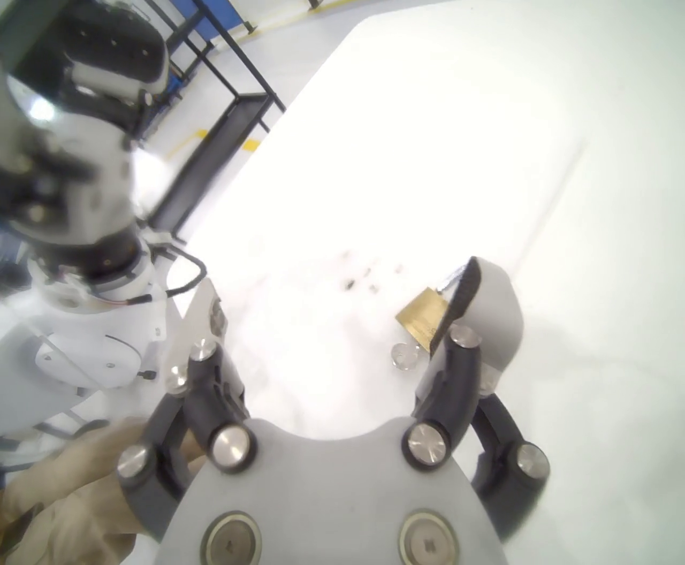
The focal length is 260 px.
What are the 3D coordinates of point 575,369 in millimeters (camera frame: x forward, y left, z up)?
(140, -137, -56)

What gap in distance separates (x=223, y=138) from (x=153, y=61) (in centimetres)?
107.1

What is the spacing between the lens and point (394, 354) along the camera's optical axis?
19.7 cm

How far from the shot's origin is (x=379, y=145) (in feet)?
0.964

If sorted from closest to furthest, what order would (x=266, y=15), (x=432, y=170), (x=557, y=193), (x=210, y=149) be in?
(x=557, y=193)
(x=432, y=170)
(x=210, y=149)
(x=266, y=15)

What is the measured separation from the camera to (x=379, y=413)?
18.8 cm

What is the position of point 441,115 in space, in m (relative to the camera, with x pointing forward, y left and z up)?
(0.261, -0.107, 0.163)

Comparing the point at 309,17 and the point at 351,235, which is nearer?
the point at 351,235

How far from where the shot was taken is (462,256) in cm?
19.8

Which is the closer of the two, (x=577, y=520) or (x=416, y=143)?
(x=577, y=520)

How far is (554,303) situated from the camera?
15.7cm

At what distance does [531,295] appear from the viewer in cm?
16.5

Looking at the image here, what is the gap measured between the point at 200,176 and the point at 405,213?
39.21 inches

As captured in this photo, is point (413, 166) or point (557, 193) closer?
point (557, 193)

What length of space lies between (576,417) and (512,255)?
0.342ft

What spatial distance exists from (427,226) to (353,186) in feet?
0.353

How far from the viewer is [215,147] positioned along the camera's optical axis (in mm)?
1030

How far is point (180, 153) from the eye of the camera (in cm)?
221.5

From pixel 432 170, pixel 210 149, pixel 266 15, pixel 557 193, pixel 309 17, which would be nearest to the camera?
pixel 557 193

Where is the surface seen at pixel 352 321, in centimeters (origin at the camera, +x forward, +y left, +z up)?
(22.9, -1.3, -4.4)

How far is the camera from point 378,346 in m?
0.207

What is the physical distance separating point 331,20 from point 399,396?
2764 millimetres

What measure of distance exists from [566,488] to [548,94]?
289mm
